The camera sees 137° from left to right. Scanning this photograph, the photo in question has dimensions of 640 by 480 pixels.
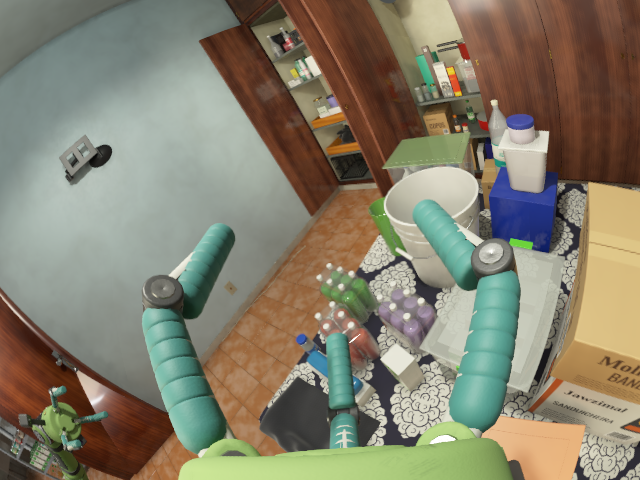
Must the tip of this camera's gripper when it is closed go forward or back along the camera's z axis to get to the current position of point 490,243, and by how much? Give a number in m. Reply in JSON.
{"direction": "back", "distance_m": 0.060}

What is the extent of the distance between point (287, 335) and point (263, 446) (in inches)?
31.66

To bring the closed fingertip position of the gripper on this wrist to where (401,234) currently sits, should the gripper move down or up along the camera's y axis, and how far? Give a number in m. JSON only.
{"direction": "up", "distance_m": 0.034}

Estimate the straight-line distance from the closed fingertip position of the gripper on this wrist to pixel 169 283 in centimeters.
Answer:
7.6

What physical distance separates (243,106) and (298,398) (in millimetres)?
2128

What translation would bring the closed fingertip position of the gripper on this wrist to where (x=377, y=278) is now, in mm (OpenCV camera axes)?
(237, 145, 965)

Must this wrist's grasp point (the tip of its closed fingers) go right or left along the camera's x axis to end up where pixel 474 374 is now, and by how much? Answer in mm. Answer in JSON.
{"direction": "right", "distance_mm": 31}

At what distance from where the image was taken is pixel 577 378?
0.24 m

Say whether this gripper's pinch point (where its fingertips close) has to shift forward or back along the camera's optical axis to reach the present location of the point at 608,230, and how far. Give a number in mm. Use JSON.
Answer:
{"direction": "forward", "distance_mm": 130}

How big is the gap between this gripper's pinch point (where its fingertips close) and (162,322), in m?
0.08

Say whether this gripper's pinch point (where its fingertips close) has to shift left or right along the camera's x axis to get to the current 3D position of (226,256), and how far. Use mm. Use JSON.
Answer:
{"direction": "left", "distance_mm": 43}

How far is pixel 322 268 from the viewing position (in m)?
2.18

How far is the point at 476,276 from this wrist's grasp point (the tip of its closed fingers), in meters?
0.07

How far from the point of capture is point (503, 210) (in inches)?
30.38

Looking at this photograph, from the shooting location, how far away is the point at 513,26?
0.91 metres

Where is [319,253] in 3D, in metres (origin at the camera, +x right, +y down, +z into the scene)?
(-0.004, 0.119, 2.350)

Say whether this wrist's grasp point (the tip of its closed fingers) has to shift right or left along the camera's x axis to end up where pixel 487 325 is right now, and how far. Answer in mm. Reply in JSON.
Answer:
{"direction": "right", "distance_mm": 37}

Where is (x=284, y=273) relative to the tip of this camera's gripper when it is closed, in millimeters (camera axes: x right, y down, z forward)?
(-324, 285, 2250)

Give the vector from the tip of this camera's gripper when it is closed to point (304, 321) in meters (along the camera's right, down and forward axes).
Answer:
(-0.115, 0.563, 1.709)

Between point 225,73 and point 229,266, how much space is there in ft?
5.35
